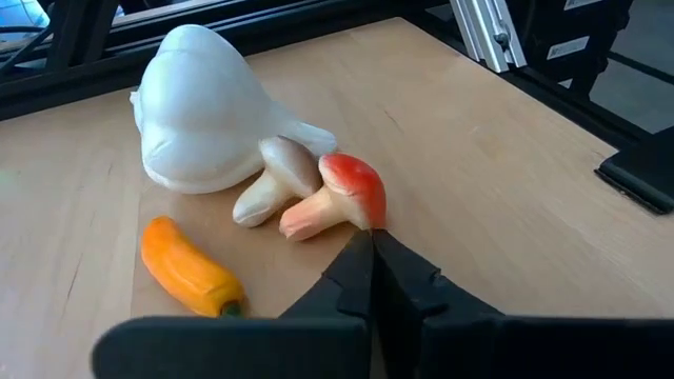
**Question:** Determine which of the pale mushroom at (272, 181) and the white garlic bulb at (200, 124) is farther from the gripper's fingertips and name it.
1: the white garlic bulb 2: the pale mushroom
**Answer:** 1

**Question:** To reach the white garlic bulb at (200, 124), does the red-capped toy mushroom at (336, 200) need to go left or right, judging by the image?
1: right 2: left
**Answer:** 2

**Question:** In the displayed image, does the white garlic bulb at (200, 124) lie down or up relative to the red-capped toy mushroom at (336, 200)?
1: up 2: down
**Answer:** 1

